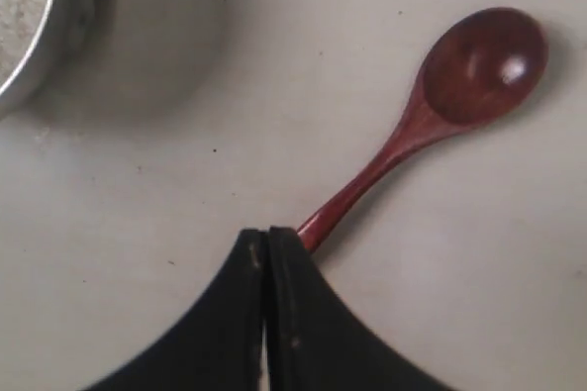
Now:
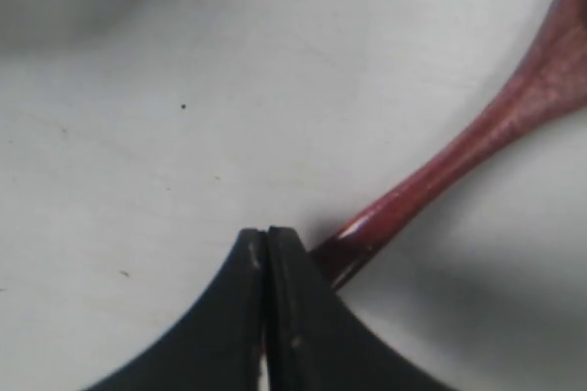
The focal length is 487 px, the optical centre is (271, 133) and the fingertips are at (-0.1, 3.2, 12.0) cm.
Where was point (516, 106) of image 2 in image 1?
[398, 145]
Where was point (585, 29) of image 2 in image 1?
[428, 103]
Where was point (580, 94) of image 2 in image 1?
[429, 137]
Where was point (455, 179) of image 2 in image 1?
[369, 187]
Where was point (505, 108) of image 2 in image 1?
[392, 146]
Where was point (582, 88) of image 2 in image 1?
[429, 134]
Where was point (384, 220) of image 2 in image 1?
[331, 213]
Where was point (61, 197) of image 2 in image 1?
[136, 211]
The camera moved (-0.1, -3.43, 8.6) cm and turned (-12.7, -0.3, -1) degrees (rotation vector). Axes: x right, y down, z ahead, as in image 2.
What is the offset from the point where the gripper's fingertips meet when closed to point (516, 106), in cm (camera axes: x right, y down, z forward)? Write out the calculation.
Same point in image 1: (398, 145)
Lens distortion: small
Without the rotation = (398, 145) rotated by (12.7, 0.3, 1) degrees = (404, 38)
Disparity in x = 404 - 516 = -112 px
Pixels from centre = 404 - 271 = 133 px
Depth = (focal length × move right - pixels from centre × move ahead) / disparity = (487 × (-0.1) - 133 × 8.6) / (-112) = (-48.7 - 1143.8) / (-112) = -1192.5 / (-112) = 10.6 cm
Right of the camera = (x - centre x) × depth / focal length = (516 - 271) × 10.6 / 487 = 5.3 cm
Down from the camera = (y - centre y) × depth / focal length = (106 - 133) × 10.6 / 487 = -0.6 cm
From the fingertips = (right, down, depth) - fingertips = (5.3, -0.6, 10.6) - (-0.1, 3.2, 12.0) = (5.4, -3.8, -1.4) cm
Is that point where the fingertips would close? no
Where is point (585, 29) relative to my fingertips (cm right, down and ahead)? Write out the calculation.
Same point in image 1: (428, 103)
Lens distortion: small
Without the rotation = (428, 103) rotated by (12.7, 0.3, 1) degrees = (438, -6)
Disparity in x = 438 - 585 = -147 px
Pixels from centre = 438 - 271 = 167 px
Depth = (focal length × move right - pixels from centre × move ahead) / disparity = (487 × (-0.1) - 167 × 8.6) / (-147) = (-48.7 - 1436.2) / (-147) = -1484.9 / (-147) = 10.1 cm
Right of the camera = (x - centre x) × depth / focal length = (585 - 271) × 10.1 / 487 = 6.5 cm
Down from the camera = (y - centre y) × depth / focal length = (29 - 133) × 10.1 / 487 = -2.2 cm
From the fingertips = (right, down, depth) - fingertips = (6.5, -2.2, 10.1) - (-0.1, 3.2, 12.0) = (6.6, -5.4, -1.9) cm
Is that point where the fingertips would close? no
